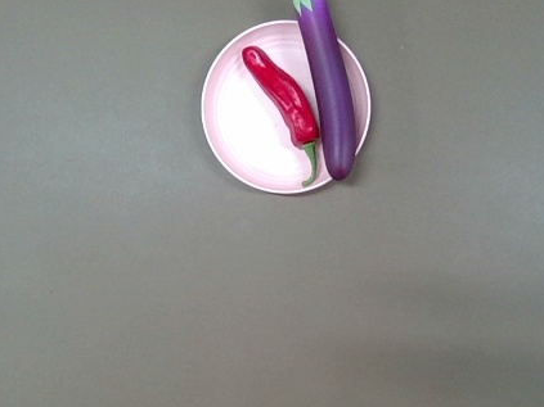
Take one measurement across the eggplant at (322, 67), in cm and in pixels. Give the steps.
Physical span ≈ 3.8 cm
Edges: (310, 70), (344, 63)
Apparent span = √((344 − 310)² + (70 − 63)²) = 35 px
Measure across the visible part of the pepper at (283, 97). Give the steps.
Physical span ≈ 15.2 cm
Edges: (260, 49), (317, 168)
Apparent span = √((317 − 260)² + (168 − 49)²) = 132 px
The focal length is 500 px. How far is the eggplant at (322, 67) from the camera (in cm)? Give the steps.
Depth = focal length × physical span ÷ apparent span = 500 × 3.8 ÷ 35 = 54.3 cm
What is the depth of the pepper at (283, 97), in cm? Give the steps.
Depth = focal length × physical span ÷ apparent span = 500 × 15.2 ÷ 132 = 57.6 cm
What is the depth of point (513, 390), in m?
0.630
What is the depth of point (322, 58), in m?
0.539
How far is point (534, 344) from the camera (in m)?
0.623
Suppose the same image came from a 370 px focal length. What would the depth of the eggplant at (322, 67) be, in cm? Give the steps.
Depth = focal length × physical span ÷ apparent span = 370 × 3.8 ÷ 35 = 40.2 cm
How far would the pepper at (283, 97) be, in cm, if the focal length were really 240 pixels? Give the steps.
Depth = focal length × physical span ÷ apparent span = 240 × 15.2 ÷ 132 = 27.6 cm
